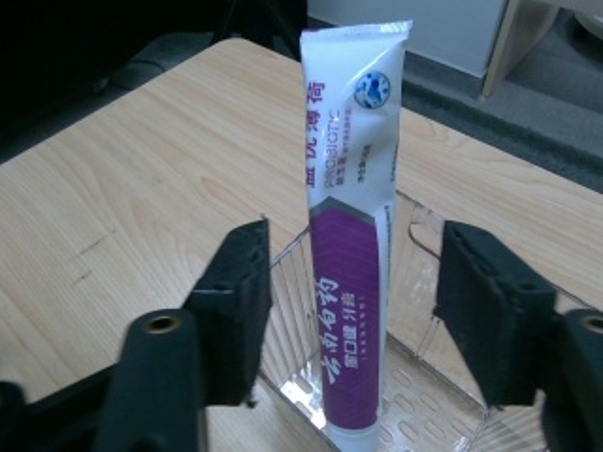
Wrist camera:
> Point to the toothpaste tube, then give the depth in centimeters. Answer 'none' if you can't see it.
(351, 234), 16.1 centimeters
